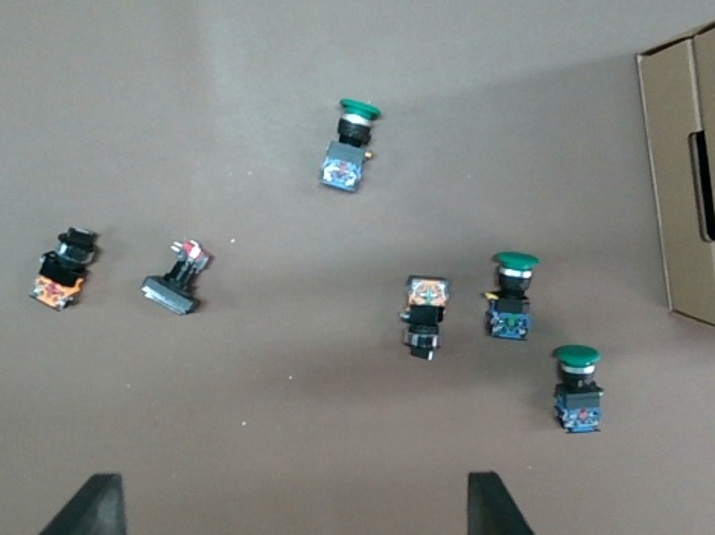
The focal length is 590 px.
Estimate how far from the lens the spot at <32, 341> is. about 572 mm
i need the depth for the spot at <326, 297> about 569 mm
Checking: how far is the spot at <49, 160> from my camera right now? about 549 mm
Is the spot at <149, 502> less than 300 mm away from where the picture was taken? nope
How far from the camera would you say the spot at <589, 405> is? about 557 mm
